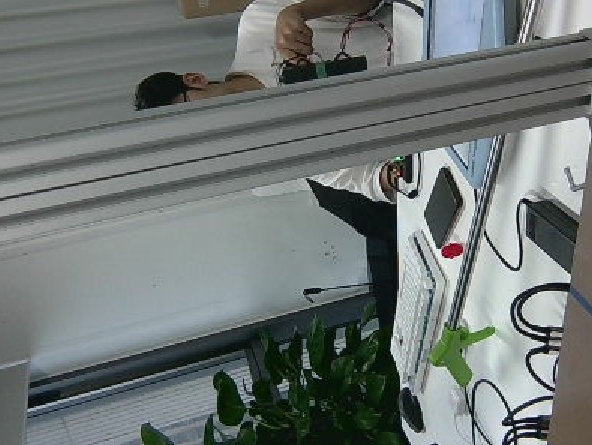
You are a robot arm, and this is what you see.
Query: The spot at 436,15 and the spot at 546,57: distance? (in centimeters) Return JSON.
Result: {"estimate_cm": 47.2}
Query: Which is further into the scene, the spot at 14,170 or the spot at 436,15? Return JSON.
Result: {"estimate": "spot at 436,15"}
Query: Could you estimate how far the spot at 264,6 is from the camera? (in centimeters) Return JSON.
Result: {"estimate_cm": 151.6}
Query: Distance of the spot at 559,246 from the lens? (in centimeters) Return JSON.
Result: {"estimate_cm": 75.9}
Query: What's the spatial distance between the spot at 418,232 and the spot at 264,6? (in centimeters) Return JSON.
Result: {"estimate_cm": 61.5}
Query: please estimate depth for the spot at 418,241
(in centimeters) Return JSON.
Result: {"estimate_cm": 127.9}
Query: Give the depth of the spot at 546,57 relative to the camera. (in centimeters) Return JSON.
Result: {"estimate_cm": 49.5}
